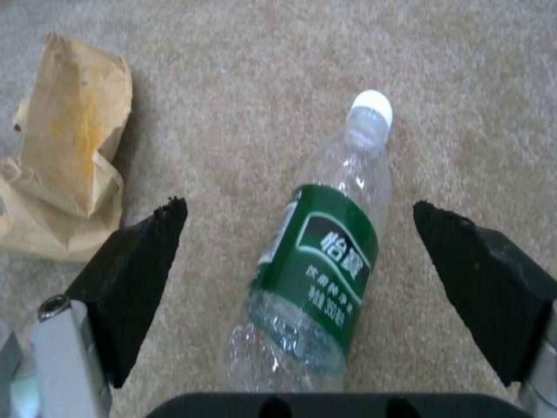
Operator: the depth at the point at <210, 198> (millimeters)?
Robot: 243 mm
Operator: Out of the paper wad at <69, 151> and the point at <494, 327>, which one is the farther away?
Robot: the paper wad at <69, 151>
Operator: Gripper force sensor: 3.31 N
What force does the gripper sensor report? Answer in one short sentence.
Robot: The gripper force sensor reports 3.31 N.
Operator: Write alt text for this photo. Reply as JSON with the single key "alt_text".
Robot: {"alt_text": "A robot gripper's view of a plastic water bottle and a crumpled paper bag on a speckled surface"}
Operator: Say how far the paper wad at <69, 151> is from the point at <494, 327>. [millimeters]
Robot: 267 mm
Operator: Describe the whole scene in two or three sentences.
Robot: A clear bottle with a green label and a white cap lies on a speckled, brownish-grey surface between two black gripper fingers. At the left is a crumpled brown item with a yellow-orange stain.
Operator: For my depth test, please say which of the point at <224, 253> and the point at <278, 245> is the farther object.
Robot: the point at <224, 253>
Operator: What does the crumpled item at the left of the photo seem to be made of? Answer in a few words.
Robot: Brown paper
